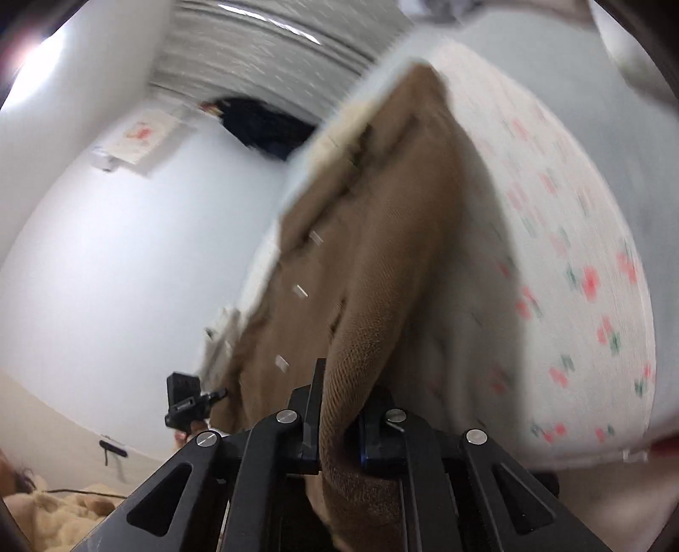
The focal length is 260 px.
> Report the depth value at point (185, 365).
150 cm
> distance camera point (231, 163)
217 cm
> What depth would a depth sensor at the camera report for point (256, 114)?
204 cm
> How distant is point (256, 114) from point (357, 75)?
104 cm
> distance point (248, 136) and point (231, 163)
33 cm
> depth from camera for point (357, 75)
180 cm
> is point (480, 156) more distant from the lens than point (248, 136)
no
